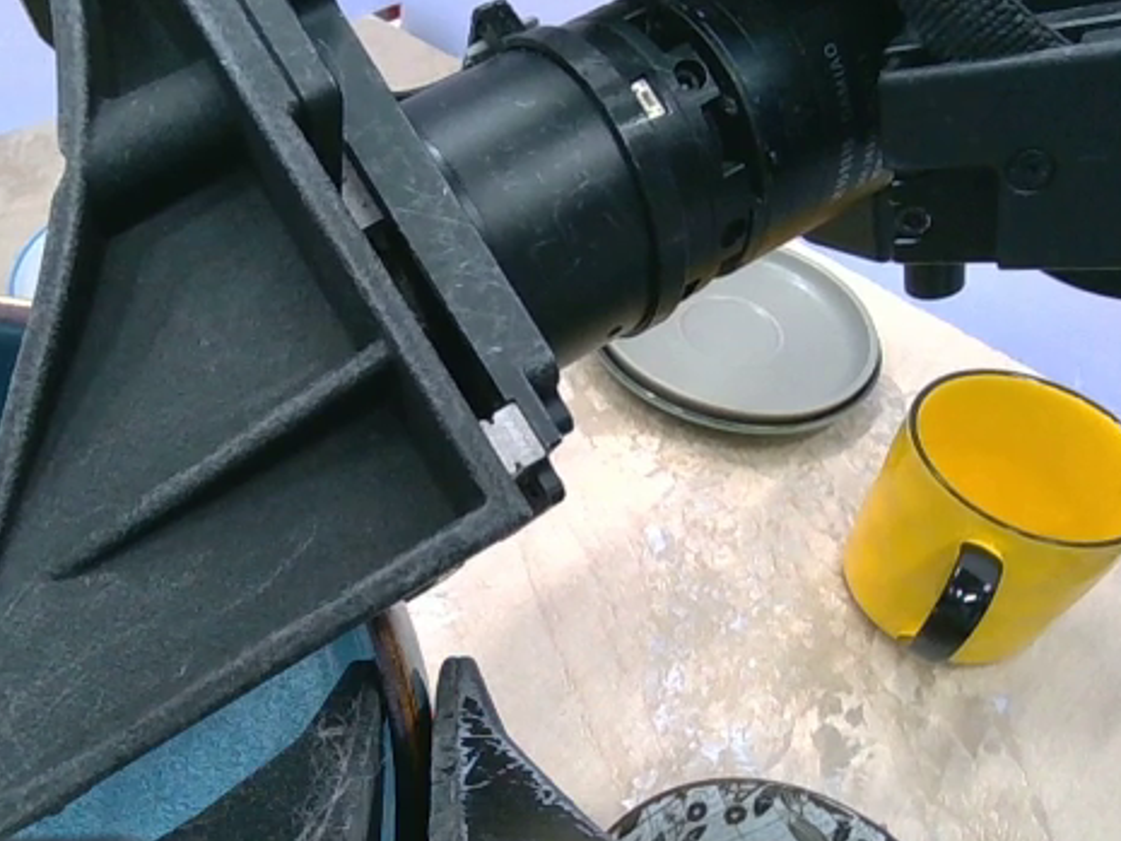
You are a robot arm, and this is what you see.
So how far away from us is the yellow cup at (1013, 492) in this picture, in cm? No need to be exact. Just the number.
38

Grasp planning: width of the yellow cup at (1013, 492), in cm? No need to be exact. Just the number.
11

